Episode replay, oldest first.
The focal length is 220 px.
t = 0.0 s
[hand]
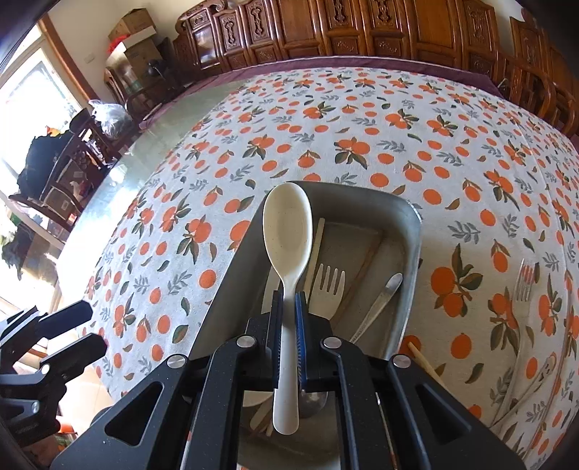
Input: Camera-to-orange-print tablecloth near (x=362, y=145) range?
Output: About 25.7 centimeters
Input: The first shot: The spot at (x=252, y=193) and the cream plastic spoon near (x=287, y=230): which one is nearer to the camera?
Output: The cream plastic spoon near (x=287, y=230)
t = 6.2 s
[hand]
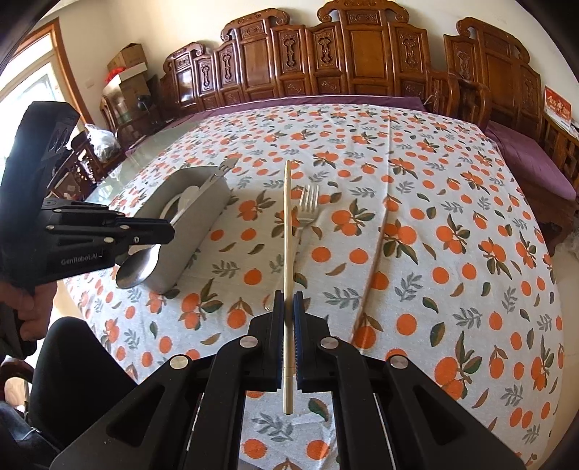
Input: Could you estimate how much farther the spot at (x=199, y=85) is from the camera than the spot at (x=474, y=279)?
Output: About 114.7 centimeters
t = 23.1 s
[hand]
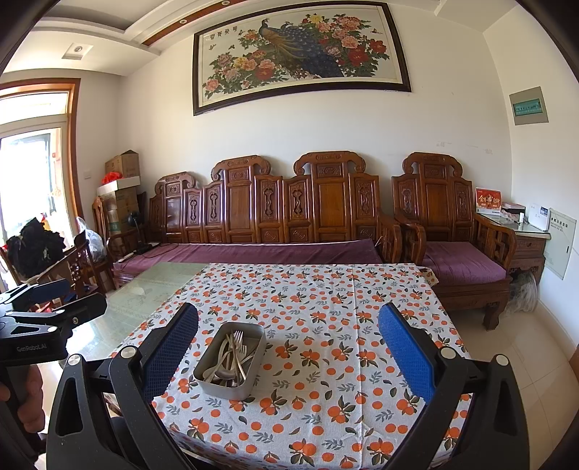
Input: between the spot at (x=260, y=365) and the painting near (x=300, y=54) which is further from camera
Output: The painting near (x=300, y=54)
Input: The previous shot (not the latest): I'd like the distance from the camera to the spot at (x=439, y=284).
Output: About 19.2 centimeters
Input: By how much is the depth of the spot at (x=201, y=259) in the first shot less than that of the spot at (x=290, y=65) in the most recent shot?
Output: 109.3 centimeters
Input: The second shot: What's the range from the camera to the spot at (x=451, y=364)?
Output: About 13.9 centimeters
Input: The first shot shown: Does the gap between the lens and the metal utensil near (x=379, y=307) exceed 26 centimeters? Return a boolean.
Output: False
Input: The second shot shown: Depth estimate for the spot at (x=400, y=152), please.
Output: About 35.5 centimeters
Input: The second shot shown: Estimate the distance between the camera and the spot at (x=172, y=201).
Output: About 34.9 centimeters
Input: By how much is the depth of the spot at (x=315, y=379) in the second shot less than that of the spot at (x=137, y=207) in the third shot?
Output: 182.1 centimeters
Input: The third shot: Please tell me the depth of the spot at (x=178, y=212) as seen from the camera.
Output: About 187.9 centimeters
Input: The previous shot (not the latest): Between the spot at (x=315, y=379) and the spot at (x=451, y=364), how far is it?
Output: About 16.8 centimeters
